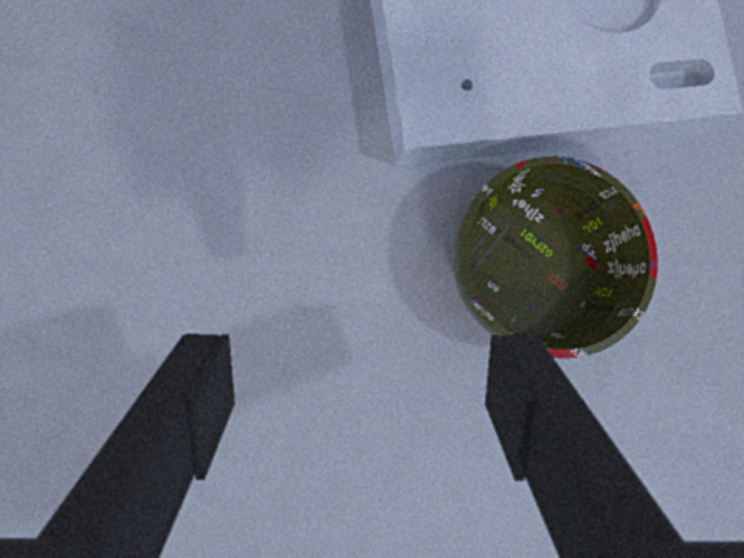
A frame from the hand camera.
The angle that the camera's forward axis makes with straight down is 9°.
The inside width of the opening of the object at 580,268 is 61 mm.
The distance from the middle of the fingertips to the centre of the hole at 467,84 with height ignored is 104 mm.
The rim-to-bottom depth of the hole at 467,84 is 5 mm.
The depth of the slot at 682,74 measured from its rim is 9 mm.
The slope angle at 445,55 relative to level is 0°.
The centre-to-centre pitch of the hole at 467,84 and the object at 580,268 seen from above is 66 mm.
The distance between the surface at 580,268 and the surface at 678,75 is 83 mm.
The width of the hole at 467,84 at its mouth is 4 mm.
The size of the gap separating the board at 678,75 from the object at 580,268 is 11 mm.
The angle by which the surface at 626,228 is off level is 84°.
